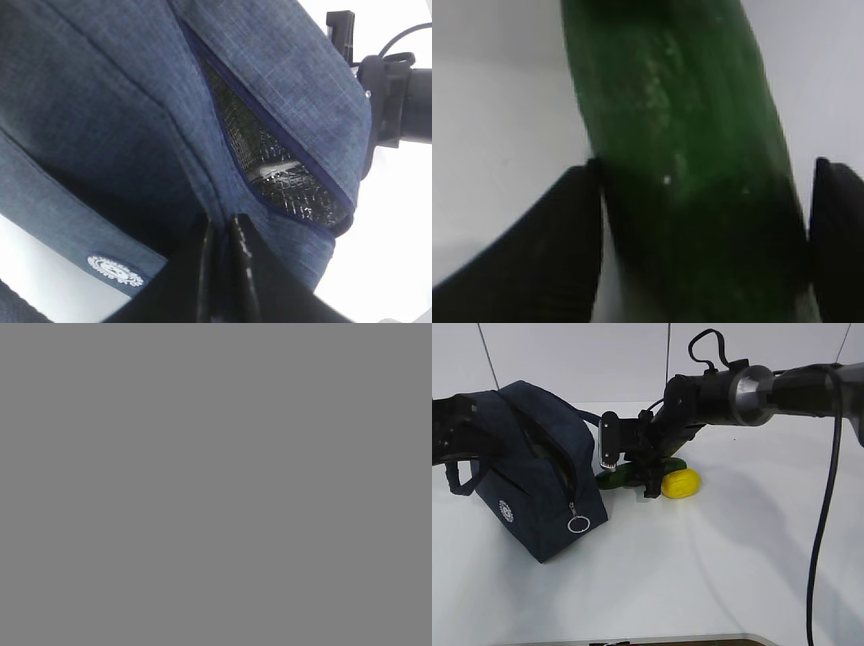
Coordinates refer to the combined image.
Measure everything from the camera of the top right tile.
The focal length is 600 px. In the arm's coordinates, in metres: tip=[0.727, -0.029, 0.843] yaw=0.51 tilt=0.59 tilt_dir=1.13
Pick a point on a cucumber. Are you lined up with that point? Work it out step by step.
Cucumber: pixel (671, 134)
Spot straight below the gripper: (704, 199)
Error right in the image ≈ -0.014 m
Error up in the image ≈ 0.017 m
Image right, in the arm's axes = (cos(yaw), sin(yaw)) = (cos(0.51), sin(0.51)) = (0.873, 0.488)
Image up, in the arm's axes = (-sin(yaw), cos(yaw)) = (-0.488, 0.873)
Move = error right × image right + error up × image up = -0.014 × (0.873, 0.488) + 0.017 × (-0.488, 0.873) = (-0.021, 0.008) m
Target = tip + move = (0.727, -0.029) + (-0.021, 0.008) = (0.706, -0.021) m
Distance to move = √((-0.021)² + 0.008²) = 0.022 m
Lined up (within 0.02 m)? 0.022 ≥ 0.02, so no
